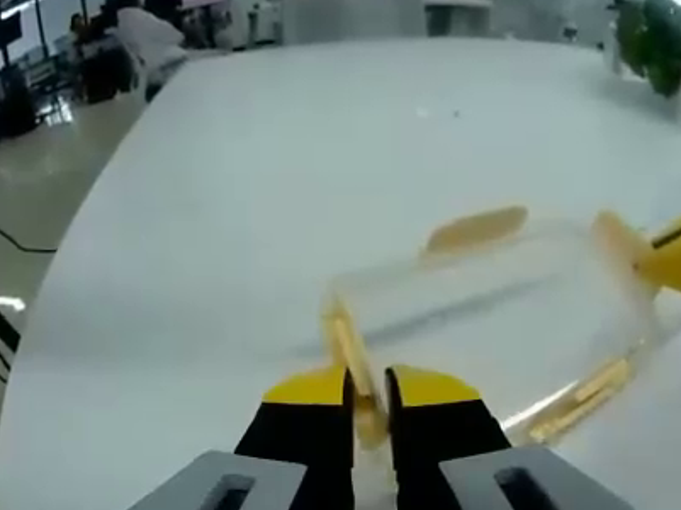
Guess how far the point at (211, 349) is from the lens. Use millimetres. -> Approximately 223 mm.
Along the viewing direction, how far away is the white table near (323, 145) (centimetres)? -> Close to 41.5 cm.
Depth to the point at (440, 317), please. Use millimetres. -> It's roughly 217 mm from the lens.
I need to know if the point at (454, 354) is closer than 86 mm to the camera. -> No.
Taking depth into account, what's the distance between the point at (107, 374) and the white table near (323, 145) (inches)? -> Close to 13.2 in.
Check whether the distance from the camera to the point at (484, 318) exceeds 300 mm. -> No.
